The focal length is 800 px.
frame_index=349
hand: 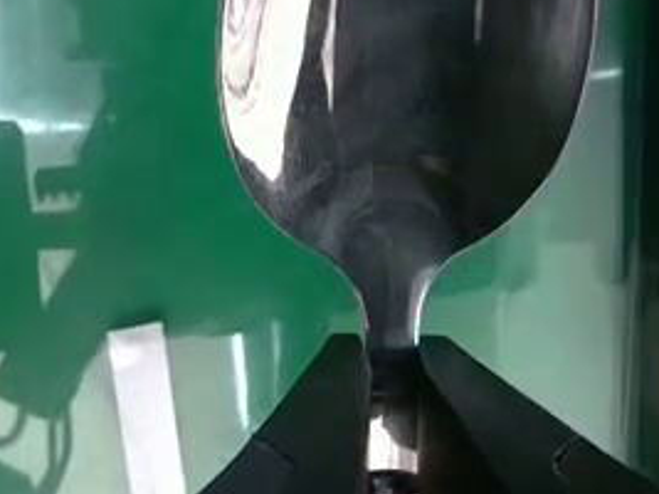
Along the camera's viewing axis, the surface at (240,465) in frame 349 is 2.8 inches out.
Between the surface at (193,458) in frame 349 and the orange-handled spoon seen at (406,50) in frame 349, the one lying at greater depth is the surface at (193,458) in frame 349.
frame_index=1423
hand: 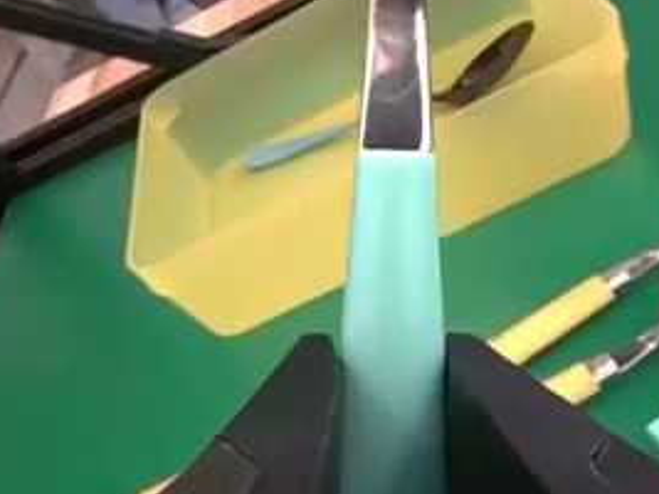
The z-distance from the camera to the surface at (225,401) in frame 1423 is 15.3 inches.
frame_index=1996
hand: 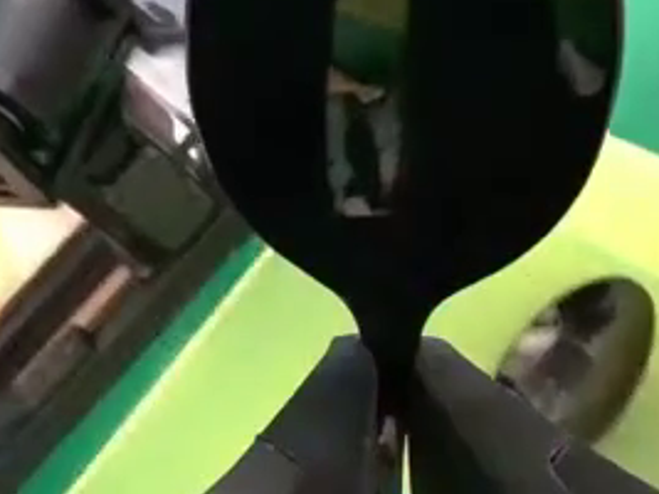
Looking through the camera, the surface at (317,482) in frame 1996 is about 2.6 inches away.
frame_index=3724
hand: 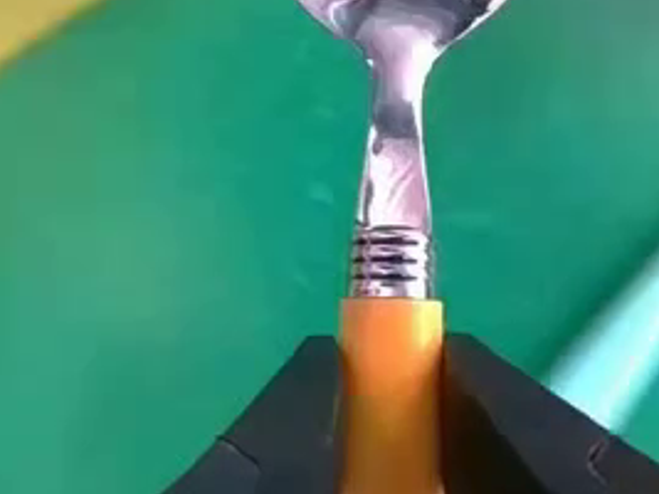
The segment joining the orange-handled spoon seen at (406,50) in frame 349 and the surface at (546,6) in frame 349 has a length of 0.7 inches.
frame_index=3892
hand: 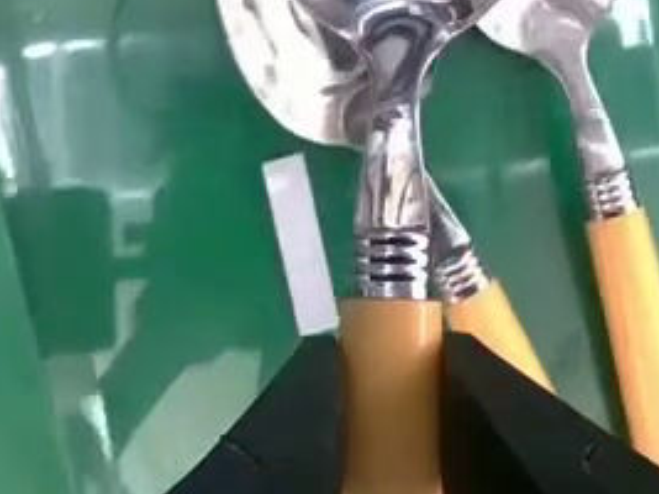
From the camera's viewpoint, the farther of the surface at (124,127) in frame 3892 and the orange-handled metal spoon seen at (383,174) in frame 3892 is the surface at (124,127) in frame 3892.
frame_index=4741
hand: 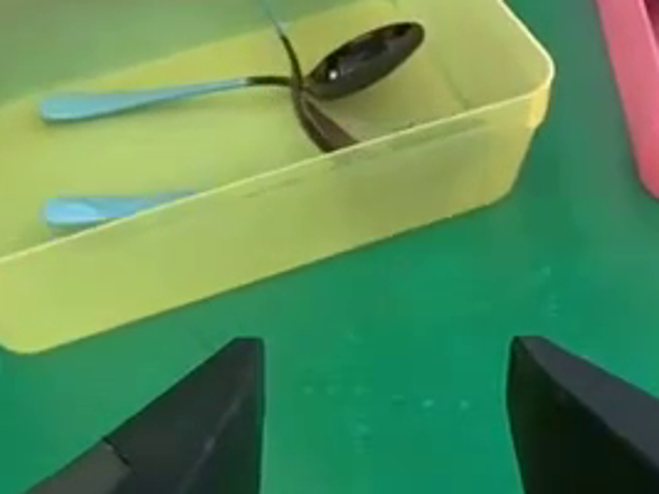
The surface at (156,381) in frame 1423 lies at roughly 16.7 inches from the camera.
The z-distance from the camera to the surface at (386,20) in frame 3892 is 4.3 inches.
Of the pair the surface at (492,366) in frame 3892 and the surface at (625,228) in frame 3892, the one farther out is the surface at (625,228) in frame 3892.
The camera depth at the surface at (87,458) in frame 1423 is 16.1 inches.
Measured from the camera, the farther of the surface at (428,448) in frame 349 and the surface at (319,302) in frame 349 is the surface at (319,302) in frame 349.
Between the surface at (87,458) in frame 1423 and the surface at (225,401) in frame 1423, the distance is 3.2 inches.
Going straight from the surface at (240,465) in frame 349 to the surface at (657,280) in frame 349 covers 4.2 inches.
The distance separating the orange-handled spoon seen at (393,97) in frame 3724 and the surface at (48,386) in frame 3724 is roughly 5.1 inches.
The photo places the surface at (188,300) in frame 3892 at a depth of 7.0 inches.
